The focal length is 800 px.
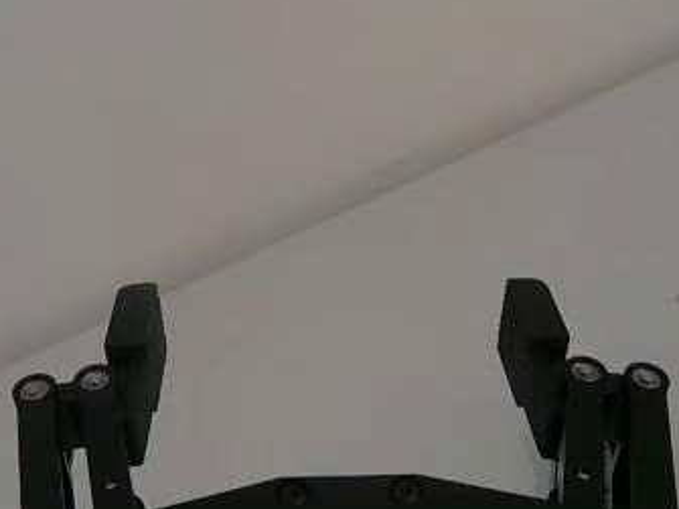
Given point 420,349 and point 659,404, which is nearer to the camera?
point 659,404

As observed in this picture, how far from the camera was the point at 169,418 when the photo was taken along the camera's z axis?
31.2 centimetres

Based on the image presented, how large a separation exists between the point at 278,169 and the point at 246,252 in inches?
2.06

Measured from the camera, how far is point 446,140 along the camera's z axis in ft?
1.596

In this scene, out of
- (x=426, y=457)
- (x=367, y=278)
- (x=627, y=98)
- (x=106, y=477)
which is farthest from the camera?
(x=627, y=98)

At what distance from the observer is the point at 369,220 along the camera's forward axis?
421 millimetres

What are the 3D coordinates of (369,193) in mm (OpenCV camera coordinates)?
(18, -37, 478)

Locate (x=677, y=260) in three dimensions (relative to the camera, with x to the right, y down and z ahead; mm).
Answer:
(148, 2, 355)

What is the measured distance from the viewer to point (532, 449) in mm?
278

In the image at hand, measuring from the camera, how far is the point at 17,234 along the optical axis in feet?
1.278

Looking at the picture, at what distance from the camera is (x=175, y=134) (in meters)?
0.404

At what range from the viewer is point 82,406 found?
14.2cm

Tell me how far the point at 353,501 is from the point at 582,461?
41 mm

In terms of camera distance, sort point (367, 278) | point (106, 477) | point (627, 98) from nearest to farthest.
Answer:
point (106, 477)
point (367, 278)
point (627, 98)

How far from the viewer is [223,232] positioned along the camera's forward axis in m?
0.445

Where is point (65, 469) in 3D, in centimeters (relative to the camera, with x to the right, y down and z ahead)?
(-4.6, 3.6, 13.4)

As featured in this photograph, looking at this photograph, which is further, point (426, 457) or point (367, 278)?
point (367, 278)

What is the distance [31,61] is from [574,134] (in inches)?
11.81

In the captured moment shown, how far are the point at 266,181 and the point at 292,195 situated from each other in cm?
2.0

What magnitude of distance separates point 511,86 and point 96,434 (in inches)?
15.87

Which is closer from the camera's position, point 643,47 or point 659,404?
point 659,404

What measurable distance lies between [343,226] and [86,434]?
29.0 cm

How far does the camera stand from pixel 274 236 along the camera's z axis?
0.461 metres
